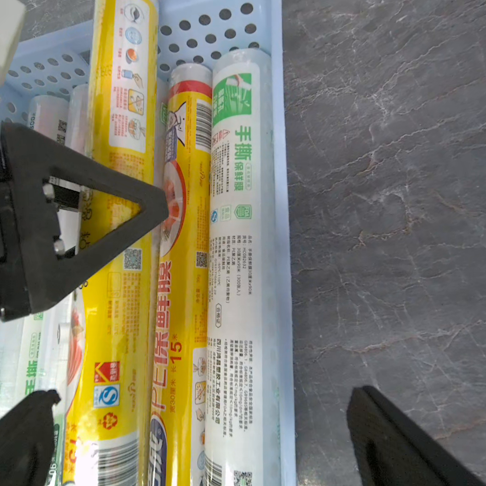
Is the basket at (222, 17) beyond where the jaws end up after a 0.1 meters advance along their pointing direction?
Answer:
Yes.
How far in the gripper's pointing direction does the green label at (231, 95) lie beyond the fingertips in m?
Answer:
0.176 meters.
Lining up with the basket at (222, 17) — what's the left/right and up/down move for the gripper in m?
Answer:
Right: 0.014 meters and up: 0.120 meters.
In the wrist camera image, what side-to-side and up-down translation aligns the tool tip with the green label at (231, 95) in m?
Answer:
Right: 0.021 meters and up: 0.074 meters.
